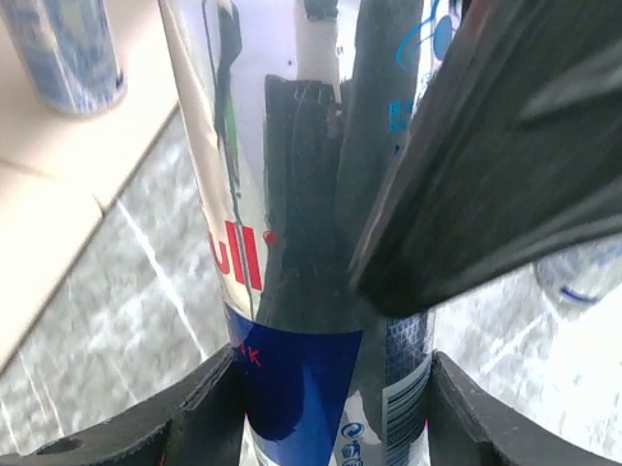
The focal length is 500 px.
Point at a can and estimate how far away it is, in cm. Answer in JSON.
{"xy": [60, 30], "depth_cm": 26.1}
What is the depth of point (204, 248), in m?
0.308
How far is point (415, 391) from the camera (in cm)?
12.3
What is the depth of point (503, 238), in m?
0.071
